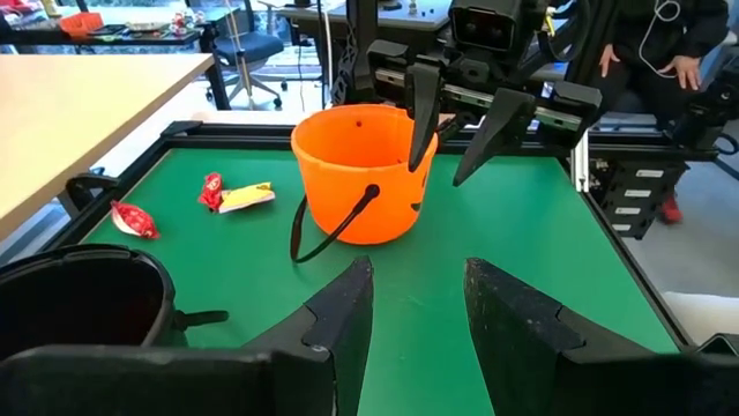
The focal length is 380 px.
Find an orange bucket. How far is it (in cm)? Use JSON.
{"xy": [350, 142], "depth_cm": 54.9}
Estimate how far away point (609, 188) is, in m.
0.69
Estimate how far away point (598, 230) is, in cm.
52.1
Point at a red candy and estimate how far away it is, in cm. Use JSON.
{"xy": [132, 220], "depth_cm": 51.0}
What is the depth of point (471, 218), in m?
0.54
